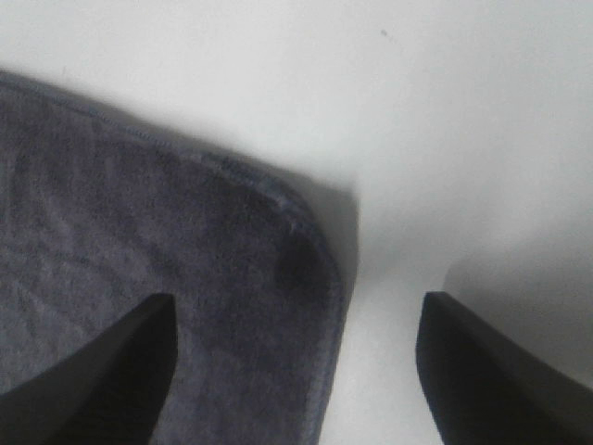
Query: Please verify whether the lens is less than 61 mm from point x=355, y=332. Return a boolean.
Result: false
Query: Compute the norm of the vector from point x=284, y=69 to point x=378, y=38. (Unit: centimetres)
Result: roughly 3 cm
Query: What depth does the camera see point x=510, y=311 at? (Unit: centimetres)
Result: Maybe 12 cm.
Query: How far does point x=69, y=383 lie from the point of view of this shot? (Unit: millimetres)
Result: About 76 mm from the camera.
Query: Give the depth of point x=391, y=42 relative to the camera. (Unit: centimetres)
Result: Somewhere near 13 cm.
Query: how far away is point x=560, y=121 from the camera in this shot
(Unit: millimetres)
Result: Approximately 110 mm.
